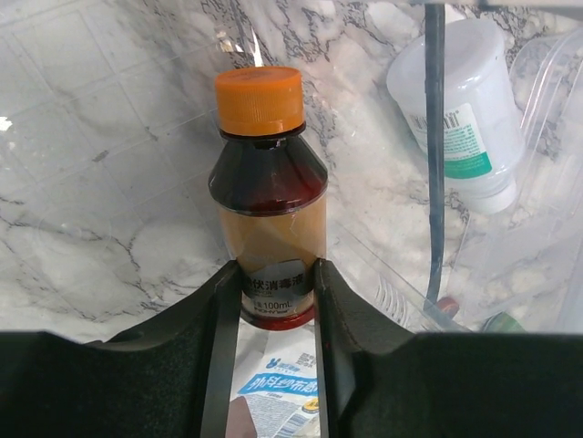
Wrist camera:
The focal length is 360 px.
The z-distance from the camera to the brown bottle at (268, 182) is 11.3 centimetres.
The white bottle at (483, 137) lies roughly 10.3 centimetres from the fingertips.
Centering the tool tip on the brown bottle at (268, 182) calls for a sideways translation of 0.1 centimetres left.
